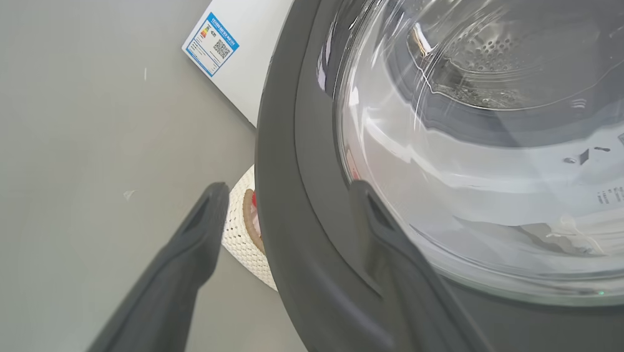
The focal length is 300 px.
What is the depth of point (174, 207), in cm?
51.4
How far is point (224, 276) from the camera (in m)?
0.533
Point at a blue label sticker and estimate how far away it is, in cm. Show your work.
Pixel: (211, 44)
Edges: (196, 33), (227, 59)
Apparent span = √((227 - 196)² + (59 - 33)²) = 40 px
Actual span ≈ 7.2 cm
Distance from the camera = focal length × actual span / apparent span = 300 × 7.2 / 40 = 54.0 cm
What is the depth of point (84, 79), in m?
0.483
